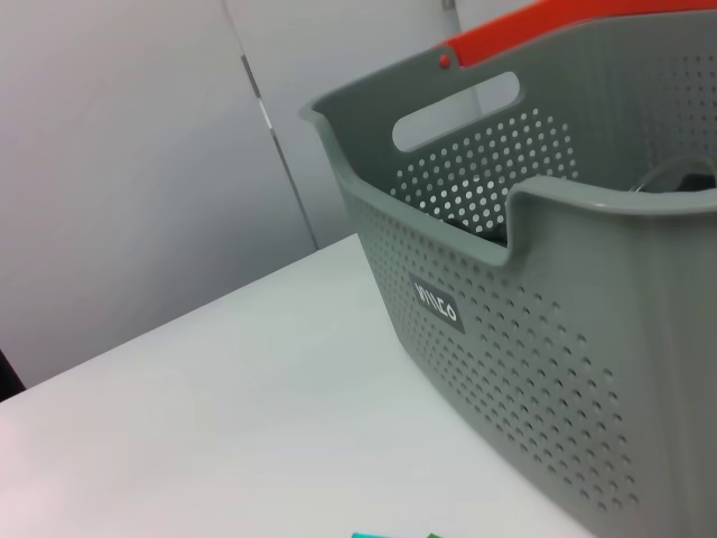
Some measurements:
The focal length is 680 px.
How far is pixel (309, 83) from where the picture was taken? roughly 76.1 cm
How far do you reckon pixel (309, 83) is from pixel (635, 428)? roughly 60.7 cm
Relative to the camera, is pixel (350, 481) farther off than pixel (173, 309)? (yes/no) no
